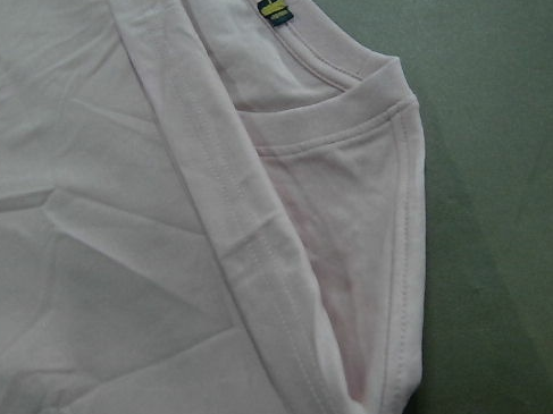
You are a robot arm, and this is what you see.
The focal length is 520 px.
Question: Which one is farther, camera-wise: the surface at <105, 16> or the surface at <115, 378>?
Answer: surface at <105, 16>

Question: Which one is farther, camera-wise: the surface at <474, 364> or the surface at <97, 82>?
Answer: surface at <97, 82>

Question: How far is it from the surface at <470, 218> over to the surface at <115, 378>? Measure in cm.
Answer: 15.4

